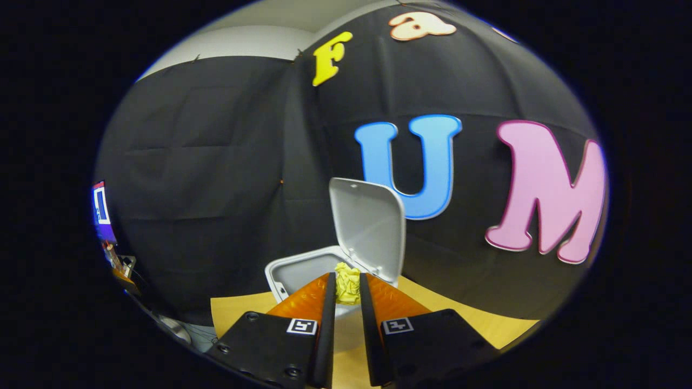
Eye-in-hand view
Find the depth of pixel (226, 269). About 80.8 centimeters from the camera.
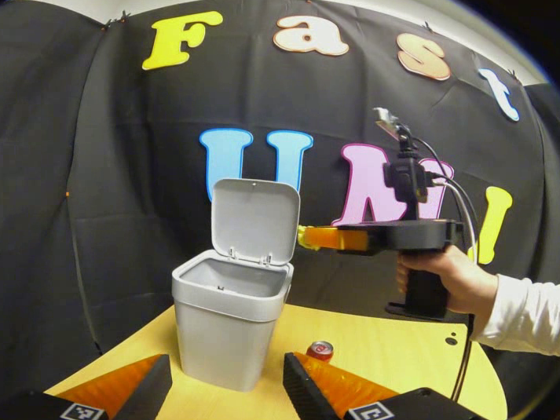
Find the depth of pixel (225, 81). About 66.5 centimeters from the camera.
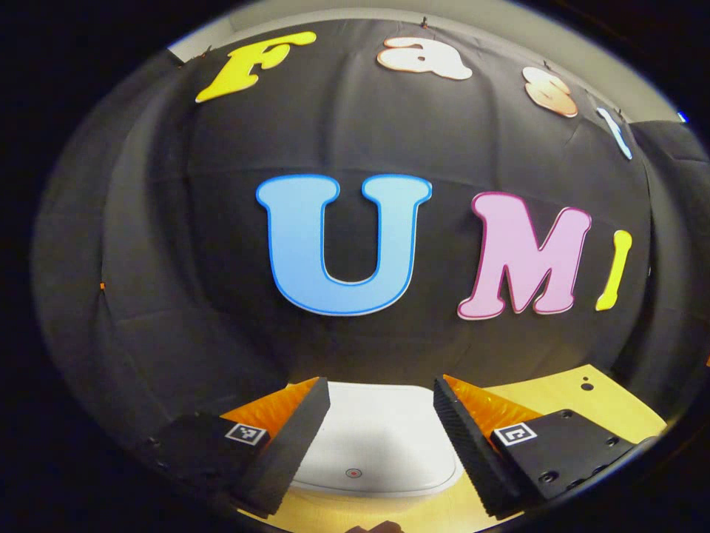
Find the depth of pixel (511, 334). About 47.8 centimeters from the camera.
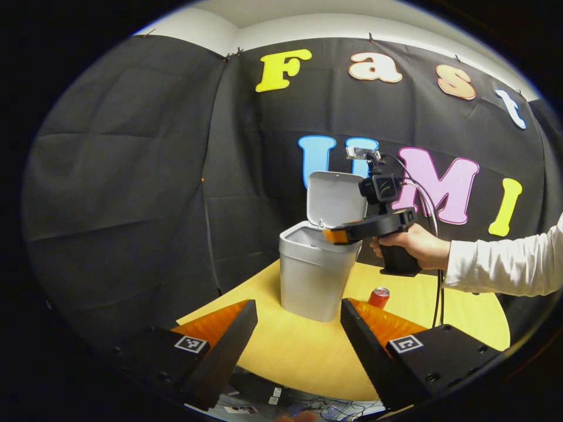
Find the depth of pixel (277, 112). About 75.6 centimeters from the camera.
